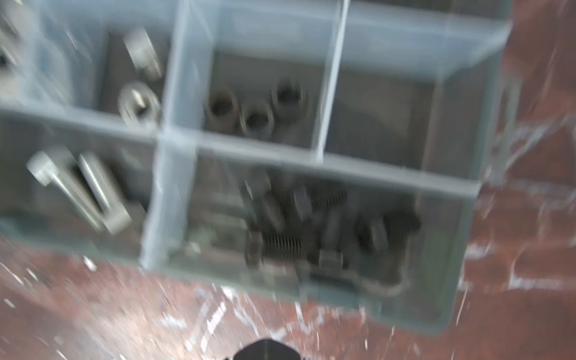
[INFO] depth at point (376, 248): 17.3 centimeters
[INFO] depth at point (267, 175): 19.0 centimeters
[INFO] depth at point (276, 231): 18.6 centimeters
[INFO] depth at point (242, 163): 19.6 centimeters
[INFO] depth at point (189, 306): 19.4 centimeters
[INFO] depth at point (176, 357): 19.2 centimeters
